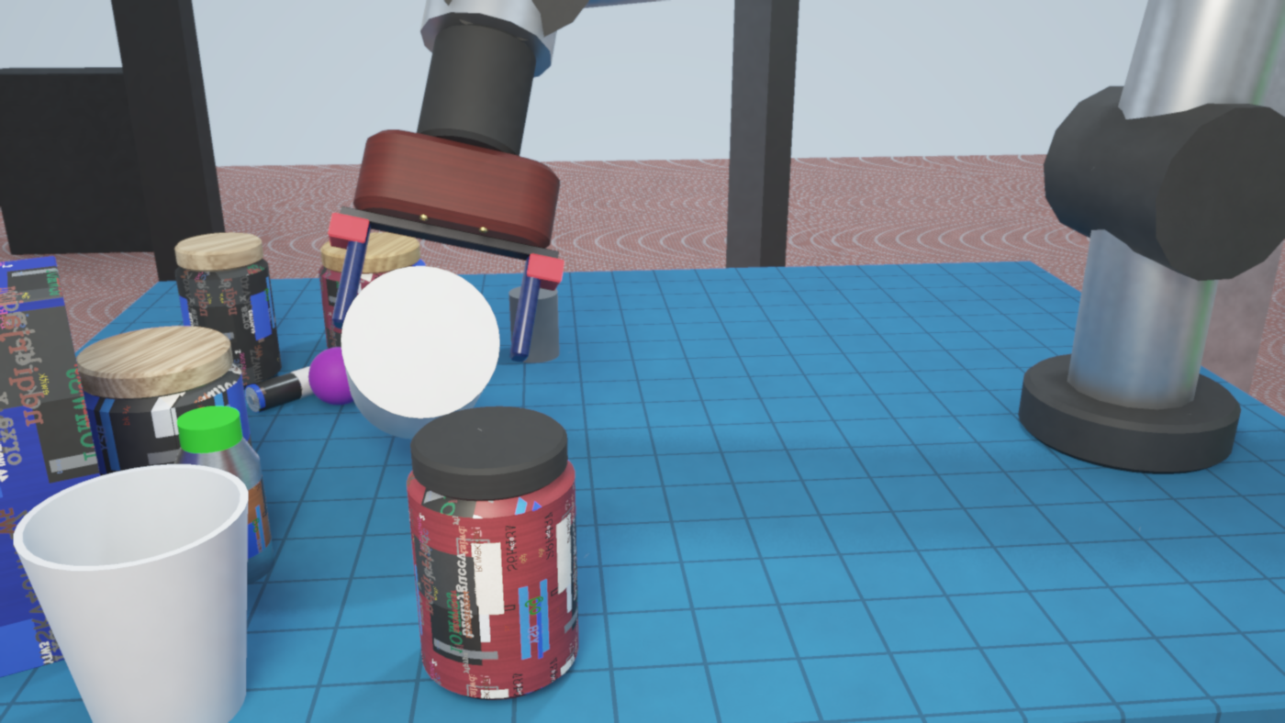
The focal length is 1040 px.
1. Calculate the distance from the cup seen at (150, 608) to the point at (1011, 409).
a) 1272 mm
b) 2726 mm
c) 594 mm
c) 594 mm
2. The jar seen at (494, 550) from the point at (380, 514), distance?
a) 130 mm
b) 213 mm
b) 213 mm
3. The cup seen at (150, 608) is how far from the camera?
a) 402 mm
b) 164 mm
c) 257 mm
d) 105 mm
a) 402 mm
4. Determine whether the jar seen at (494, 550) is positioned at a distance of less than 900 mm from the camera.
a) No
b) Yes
b) Yes
